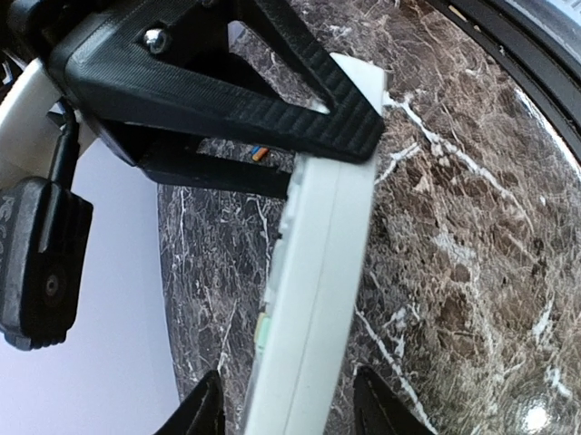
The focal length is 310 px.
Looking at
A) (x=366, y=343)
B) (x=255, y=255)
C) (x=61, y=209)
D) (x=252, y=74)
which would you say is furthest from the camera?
(x=255, y=255)

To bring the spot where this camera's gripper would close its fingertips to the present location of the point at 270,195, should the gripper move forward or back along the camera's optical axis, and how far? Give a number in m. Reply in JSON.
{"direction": "forward", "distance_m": 0.024}

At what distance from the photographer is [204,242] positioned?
528 millimetres

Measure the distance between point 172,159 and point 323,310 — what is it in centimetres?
8.2

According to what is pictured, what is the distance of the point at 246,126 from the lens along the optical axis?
7.0 centimetres

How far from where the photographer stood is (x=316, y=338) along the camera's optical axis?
69 millimetres

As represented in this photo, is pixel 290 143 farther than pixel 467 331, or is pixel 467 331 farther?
pixel 467 331

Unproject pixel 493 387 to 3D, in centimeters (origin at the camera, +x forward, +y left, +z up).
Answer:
(17.5, -16.0, -12.9)

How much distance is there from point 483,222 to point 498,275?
44 mm

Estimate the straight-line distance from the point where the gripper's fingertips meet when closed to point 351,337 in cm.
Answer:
21.1

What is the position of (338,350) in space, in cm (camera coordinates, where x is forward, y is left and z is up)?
(6.9, -1.3, -3.1)

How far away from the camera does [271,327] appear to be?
2.68 inches

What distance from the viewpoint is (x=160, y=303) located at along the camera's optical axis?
2.151 feet

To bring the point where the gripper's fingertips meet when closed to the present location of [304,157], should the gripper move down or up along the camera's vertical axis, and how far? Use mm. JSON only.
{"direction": "up", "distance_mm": 70}

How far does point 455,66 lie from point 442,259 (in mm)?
179

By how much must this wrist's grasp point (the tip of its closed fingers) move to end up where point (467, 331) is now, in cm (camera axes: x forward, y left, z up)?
(11.1, -14.1, -3.4)

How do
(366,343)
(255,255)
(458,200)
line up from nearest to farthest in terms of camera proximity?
(458,200), (366,343), (255,255)

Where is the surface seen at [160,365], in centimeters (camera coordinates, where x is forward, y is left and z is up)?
(57.8, 26.2, -31.4)

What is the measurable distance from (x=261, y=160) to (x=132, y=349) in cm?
47.2

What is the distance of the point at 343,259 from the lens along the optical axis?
0.073m

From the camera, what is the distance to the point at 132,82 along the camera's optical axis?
6.0 centimetres

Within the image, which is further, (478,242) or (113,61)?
(478,242)

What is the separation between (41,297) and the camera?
76 mm

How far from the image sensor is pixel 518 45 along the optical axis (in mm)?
188

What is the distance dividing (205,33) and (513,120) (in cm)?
24.1

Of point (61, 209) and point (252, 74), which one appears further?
point (252, 74)

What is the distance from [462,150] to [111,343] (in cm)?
67.0
